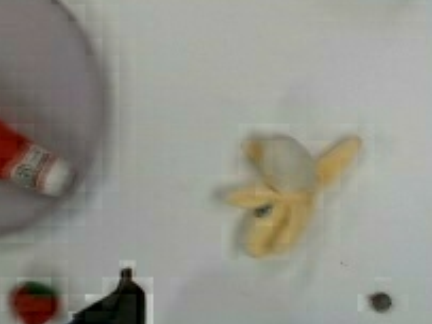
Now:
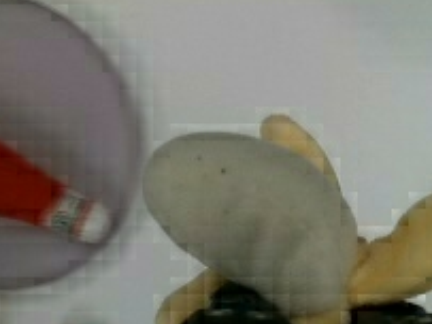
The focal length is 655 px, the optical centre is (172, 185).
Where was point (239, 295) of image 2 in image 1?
on the gripper
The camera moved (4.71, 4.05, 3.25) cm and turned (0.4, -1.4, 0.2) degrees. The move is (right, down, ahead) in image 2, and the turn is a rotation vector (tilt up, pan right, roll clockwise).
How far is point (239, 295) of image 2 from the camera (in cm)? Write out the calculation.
Match in image 1: it moves with the camera, so can't triangulate
Estimated depth ≈ 14.8 cm
